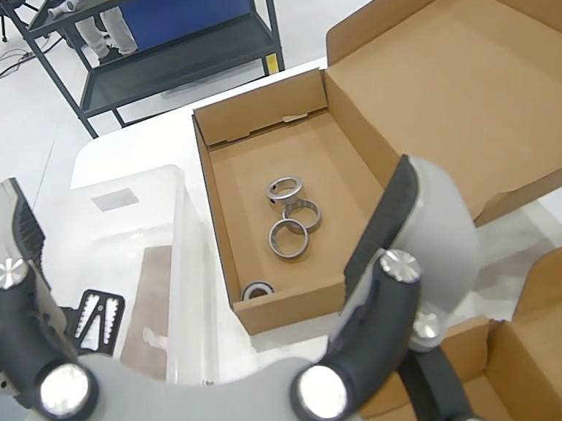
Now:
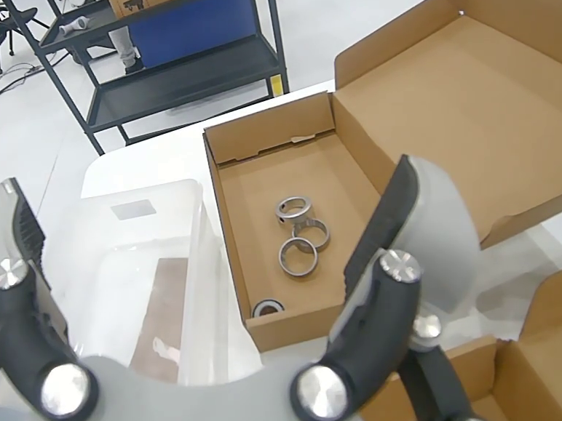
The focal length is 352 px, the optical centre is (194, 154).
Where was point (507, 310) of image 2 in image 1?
[501, 289]
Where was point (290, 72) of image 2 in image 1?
[285, 50]
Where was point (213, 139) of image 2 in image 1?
[203, 121]
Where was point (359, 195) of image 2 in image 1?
[352, 175]
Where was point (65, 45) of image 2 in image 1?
[54, 28]
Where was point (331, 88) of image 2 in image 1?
[323, 64]
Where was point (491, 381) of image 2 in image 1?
[484, 362]
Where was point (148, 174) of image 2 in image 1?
[139, 158]
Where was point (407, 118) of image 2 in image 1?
[400, 94]
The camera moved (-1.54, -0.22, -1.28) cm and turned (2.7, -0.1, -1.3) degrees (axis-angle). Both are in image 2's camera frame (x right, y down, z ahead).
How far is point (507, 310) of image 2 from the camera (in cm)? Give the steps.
Match in image 1: (501, 289)
Lens distortion: too large to triangulate
Depth by eye ~ 32.3 cm
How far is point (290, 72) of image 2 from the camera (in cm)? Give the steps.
Match in image 1: (285, 50)
Lens distortion: small
Corrected for the turn = (285, 50) rotated by (-2.7, 0.1, 1.3) degrees = (287, 70)
Disparity in x = 287 - 290 = -3 px, too small to triangulate
Depth by eye ~ 204.6 cm
